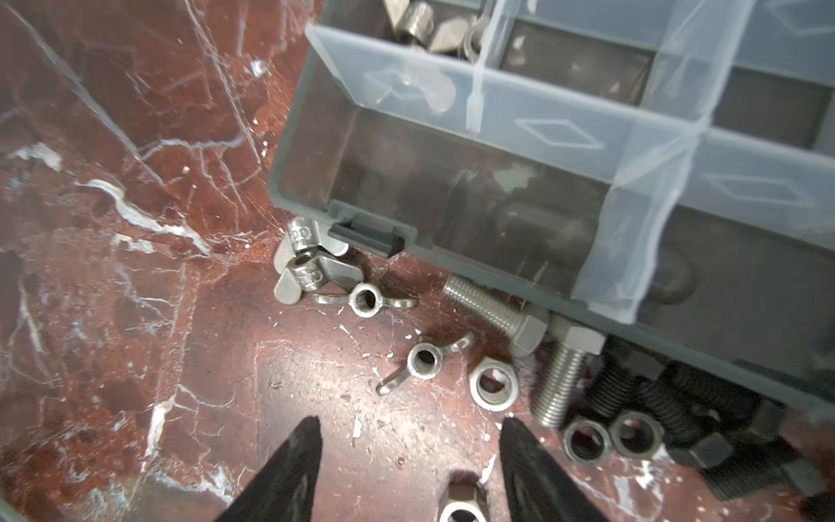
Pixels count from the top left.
How big is the sideways gap from the hand to the organizer case at <451, 216>, and which way? (Unit: centimeters) Roughly 2.7cm to the right for the organizer case at <451, 216>.
By how much should the gripper move forward to bring its tips level with the organizer case at <451, 216>? (Unit: centimeters) Looks like 9.5cm.
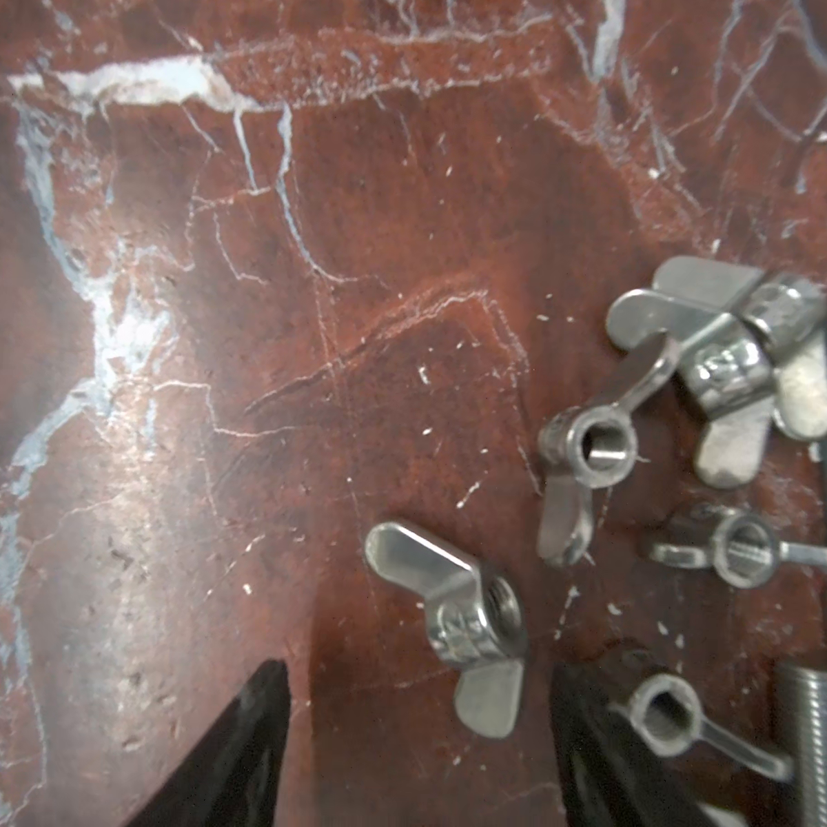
How big is the sideways gap from the hand to the screw at <808, 745>, and which way? (Unit: centimeters) Roughly 10.0cm to the right for the screw at <808, 745>.
By how much should the gripper move forward to bring its tips level with the screw at <808, 745>? (Unit: centimeters) Looks like 0.7cm.
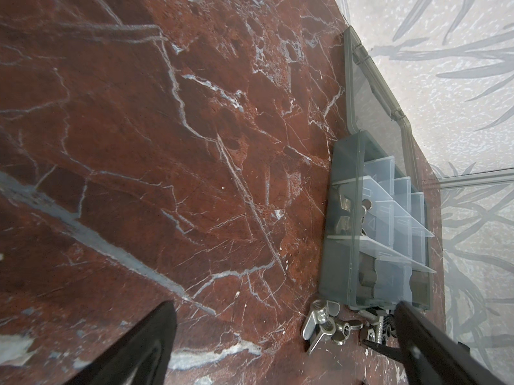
How big is the sideways gap from the hand to the silver screw at <378, 325>, and which way? (Unit: centimeters) Roughly 13.8cm to the right for the silver screw at <378, 325>.
By how much should the gripper move forward to bring its tips level with the silver screw at <378, 325>? (Unit: centimeters) Looks like 14.1cm.
